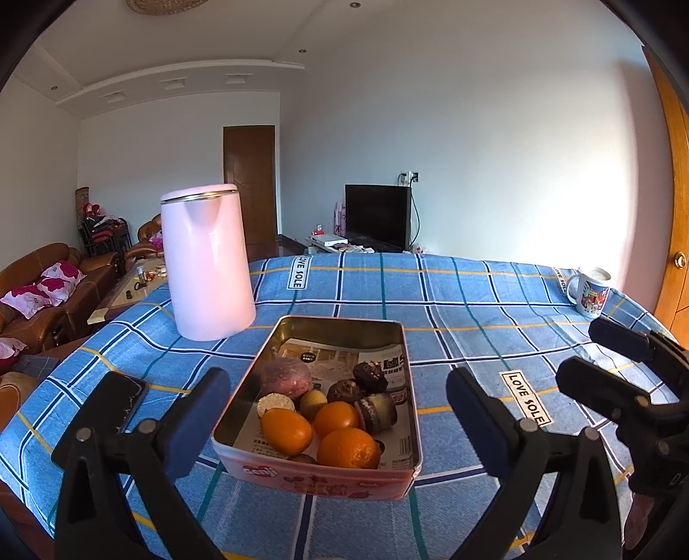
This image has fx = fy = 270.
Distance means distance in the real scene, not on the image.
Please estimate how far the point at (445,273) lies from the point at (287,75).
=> My estimate is 4.103 m.
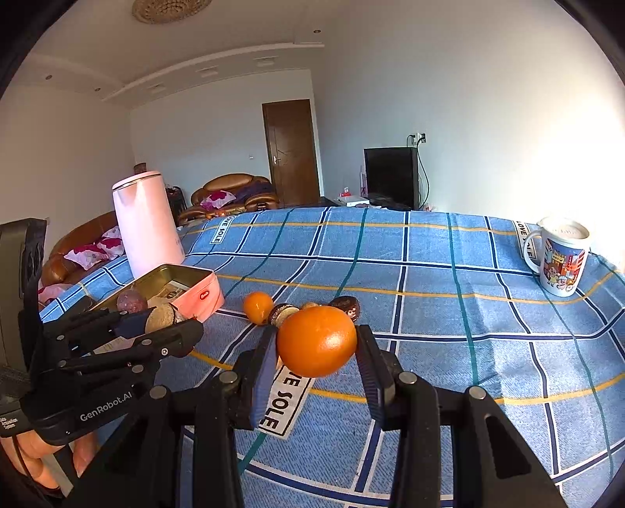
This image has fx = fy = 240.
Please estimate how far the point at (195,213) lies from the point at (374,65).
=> My estimate is 3.011 m.
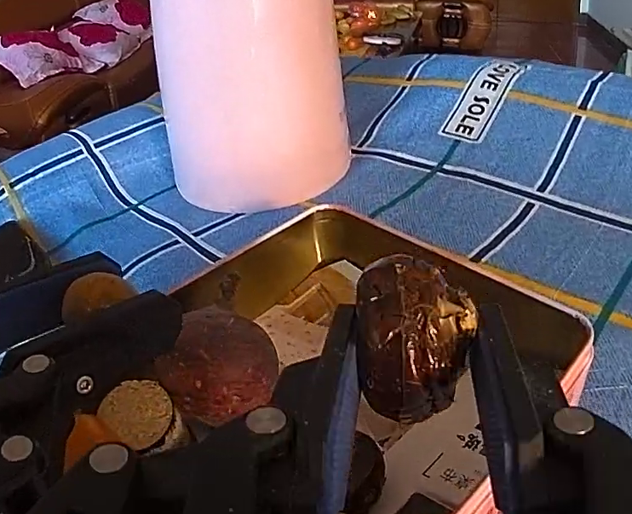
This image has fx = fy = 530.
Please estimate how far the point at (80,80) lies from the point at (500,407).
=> My estimate is 2.221 m.
